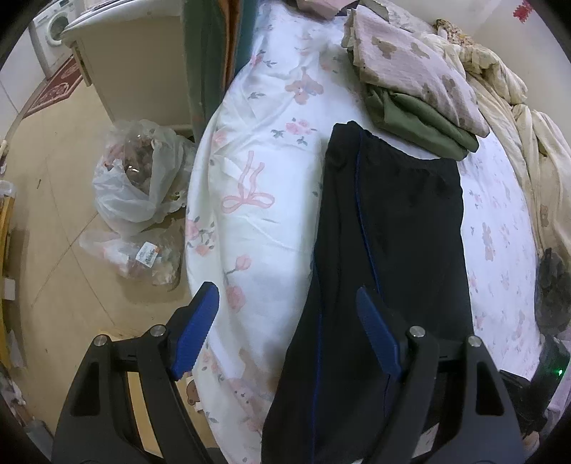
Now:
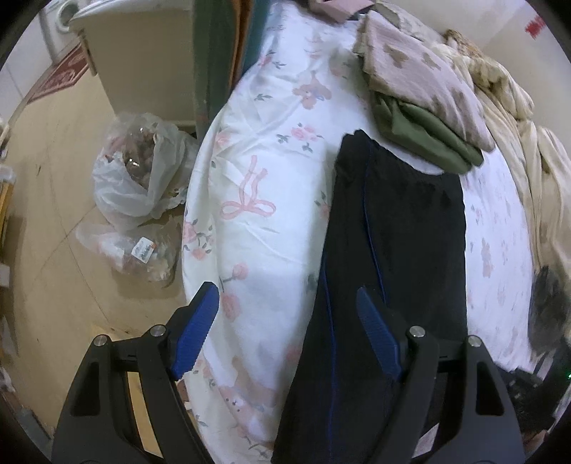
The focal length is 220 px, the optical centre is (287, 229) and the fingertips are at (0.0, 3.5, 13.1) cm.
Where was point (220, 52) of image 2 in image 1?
[212, 53]
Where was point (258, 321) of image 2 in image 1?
[263, 311]
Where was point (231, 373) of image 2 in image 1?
[239, 365]
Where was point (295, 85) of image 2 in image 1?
[287, 82]
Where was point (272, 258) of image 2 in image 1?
[273, 248]
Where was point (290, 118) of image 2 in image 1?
[284, 114]
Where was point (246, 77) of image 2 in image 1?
[238, 77]
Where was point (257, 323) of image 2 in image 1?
[262, 312]
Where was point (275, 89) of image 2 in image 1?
[268, 86]
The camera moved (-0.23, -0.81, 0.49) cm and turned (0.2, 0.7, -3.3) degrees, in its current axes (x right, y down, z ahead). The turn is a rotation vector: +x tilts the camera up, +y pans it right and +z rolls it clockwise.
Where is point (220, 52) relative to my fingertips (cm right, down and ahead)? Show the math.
Same point in image 1: (212, 53)
Lens distortion: too large to triangulate
Depth by eye ≈ 17.5 cm
Right of the camera ≈ -7.4 cm
Down from the camera ≈ -19.5 cm
From the fingertips = (right, down, depth) - fingertips = (-7.4, -19.5, 17.5) - (0.0, 3.5, 13.1) = (-7.4, -23.0, 4.4) cm
Would closing now pinch that exact spot? no
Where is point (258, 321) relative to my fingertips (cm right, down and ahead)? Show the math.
Same point in image 1: (263, 311)
Lens distortion: too large to triangulate
Depth by eye ≈ 15.8 cm
Right of the camera ≈ -2.3 cm
Down from the camera ≈ 7.1 cm
From the fingertips = (right, down, depth) - fingertips = (-2.3, 7.1, 15.8) - (0.0, 3.5, 13.1) = (-2.3, 3.6, 2.7) cm
Would closing now pinch that exact spot? no
